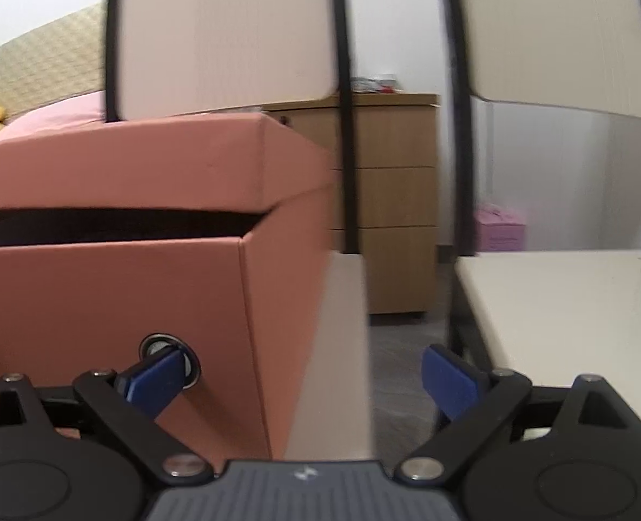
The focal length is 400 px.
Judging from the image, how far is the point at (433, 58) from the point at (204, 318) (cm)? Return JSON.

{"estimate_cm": 130.1}

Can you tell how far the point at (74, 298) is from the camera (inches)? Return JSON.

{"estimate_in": 5.1}

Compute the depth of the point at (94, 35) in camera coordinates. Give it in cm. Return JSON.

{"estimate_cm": 108.2}

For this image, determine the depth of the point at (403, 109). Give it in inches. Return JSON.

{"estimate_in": 33.6}

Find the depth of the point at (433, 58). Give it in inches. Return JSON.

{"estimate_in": 45.8}

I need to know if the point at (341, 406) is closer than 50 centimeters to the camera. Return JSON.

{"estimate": true}

